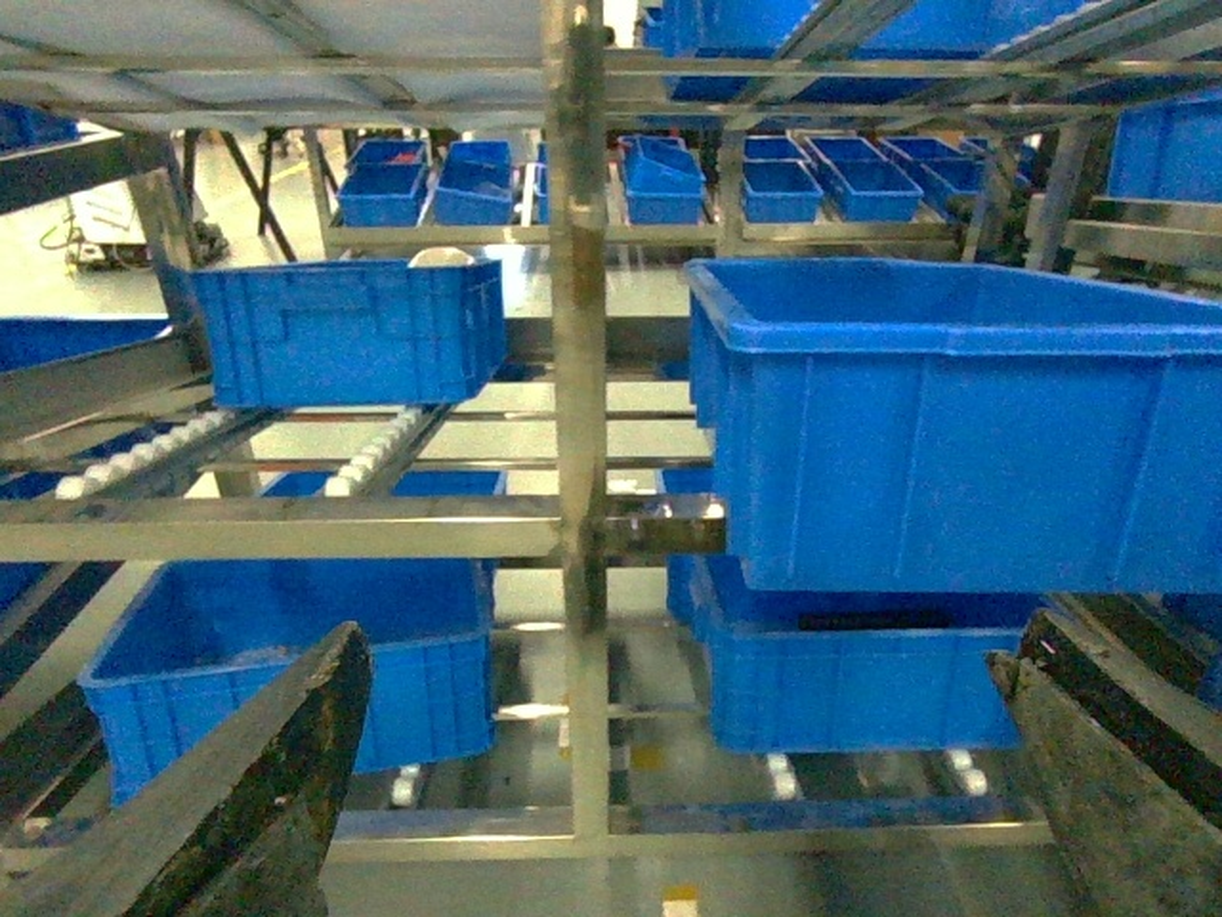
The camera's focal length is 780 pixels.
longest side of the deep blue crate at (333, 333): 408 mm.
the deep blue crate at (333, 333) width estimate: 160 mm.
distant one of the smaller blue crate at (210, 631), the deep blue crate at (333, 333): The smaller blue crate.
